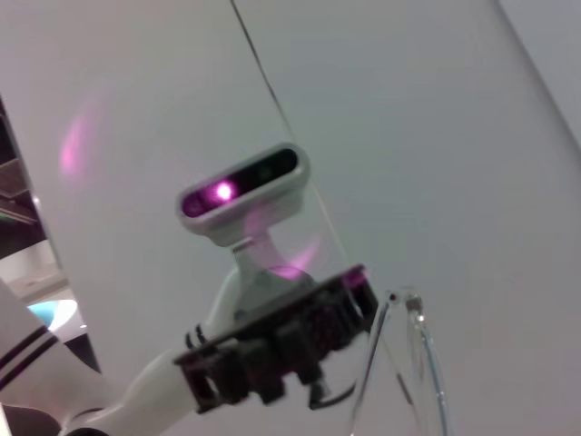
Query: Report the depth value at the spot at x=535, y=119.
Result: Relative to the camera, the spot at x=535, y=119 sits at a depth of 81.6 centimeters.
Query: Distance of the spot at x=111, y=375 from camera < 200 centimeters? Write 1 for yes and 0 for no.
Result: 1
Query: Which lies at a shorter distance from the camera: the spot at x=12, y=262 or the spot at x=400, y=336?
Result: Of the two, the spot at x=12, y=262 and the spot at x=400, y=336, the one nearest the camera is the spot at x=400, y=336.
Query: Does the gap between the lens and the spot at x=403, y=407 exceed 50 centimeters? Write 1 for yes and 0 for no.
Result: 1
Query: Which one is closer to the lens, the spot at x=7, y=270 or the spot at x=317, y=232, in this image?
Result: Comparing the spot at x=7, y=270 and the spot at x=317, y=232, the smaller distance from the camera belongs to the spot at x=317, y=232.
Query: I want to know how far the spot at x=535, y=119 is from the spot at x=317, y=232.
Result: The spot at x=535, y=119 and the spot at x=317, y=232 are 36.1 centimeters apart.
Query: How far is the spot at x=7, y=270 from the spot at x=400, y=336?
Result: The distance from the spot at x=7, y=270 to the spot at x=400, y=336 is 300.0 centimeters.
